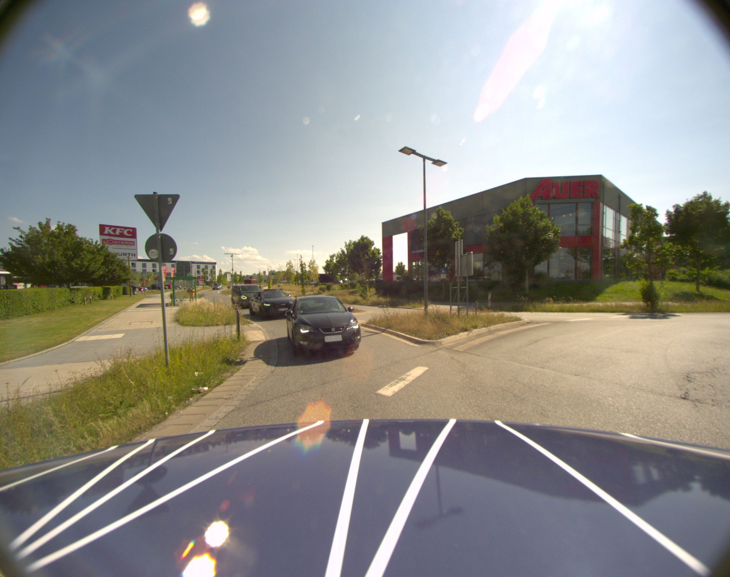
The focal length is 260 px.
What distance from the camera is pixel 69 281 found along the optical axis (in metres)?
19.9

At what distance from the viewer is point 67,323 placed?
12392 millimetres

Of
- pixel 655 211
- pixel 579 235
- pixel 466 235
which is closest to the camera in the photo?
pixel 655 211

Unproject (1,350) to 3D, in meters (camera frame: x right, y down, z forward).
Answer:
(-10.51, 1.69, 7.38)

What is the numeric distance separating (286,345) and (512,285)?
81.7 feet

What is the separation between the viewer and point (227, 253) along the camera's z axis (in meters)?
44.4

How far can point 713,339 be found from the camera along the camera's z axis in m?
7.09

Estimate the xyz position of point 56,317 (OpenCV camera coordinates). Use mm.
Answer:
(-17161, 1453, 14179)

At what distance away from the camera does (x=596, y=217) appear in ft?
85.3

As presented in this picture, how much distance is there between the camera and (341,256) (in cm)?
4003

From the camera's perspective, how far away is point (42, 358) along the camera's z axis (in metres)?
6.72

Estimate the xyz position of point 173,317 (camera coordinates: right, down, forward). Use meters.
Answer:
(-11.26, 1.54, 14.98)

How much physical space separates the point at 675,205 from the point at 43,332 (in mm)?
41238

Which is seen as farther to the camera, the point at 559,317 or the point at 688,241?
the point at 688,241

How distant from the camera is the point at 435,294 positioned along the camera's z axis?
2782cm

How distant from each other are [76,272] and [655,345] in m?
33.5

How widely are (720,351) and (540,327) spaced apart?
4179mm

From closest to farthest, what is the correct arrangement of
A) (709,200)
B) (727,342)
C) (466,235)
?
(727,342)
(709,200)
(466,235)

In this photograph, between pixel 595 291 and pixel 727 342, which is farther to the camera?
pixel 595 291

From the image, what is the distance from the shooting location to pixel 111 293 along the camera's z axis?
2970 centimetres

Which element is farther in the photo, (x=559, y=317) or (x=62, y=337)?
(x=559, y=317)

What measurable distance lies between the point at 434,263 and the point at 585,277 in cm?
1548

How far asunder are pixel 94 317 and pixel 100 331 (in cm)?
551
